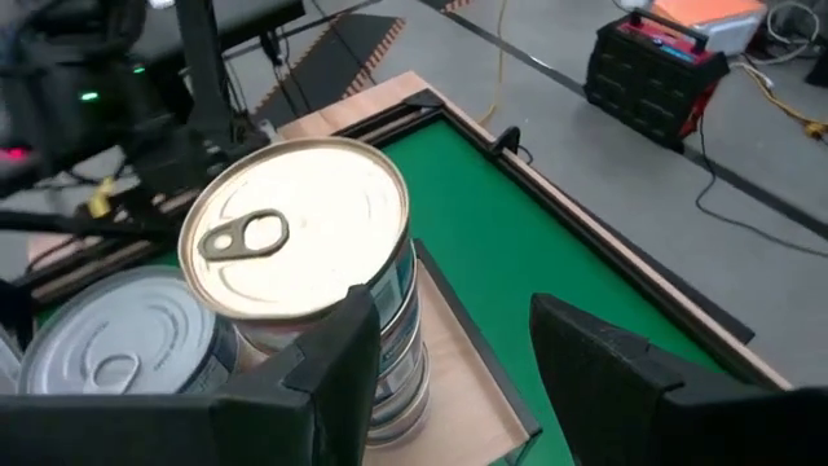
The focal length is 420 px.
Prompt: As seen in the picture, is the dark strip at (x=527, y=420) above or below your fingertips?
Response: In the picture, the dark strip at (x=527, y=420) is below the fingertips.

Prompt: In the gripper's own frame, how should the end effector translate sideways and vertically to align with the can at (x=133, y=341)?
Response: The in-plane displacement from the gripper axis to the can at (x=133, y=341) amounts to 14.7 cm to the left and 6.1 cm down.

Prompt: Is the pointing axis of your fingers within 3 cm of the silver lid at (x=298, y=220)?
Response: Nope.

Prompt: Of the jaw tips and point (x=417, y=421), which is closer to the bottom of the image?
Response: Point (x=417, y=421) is nearer the bottom of the image than the jaw tips.

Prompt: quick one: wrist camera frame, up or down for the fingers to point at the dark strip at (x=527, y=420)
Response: In the picture, down.

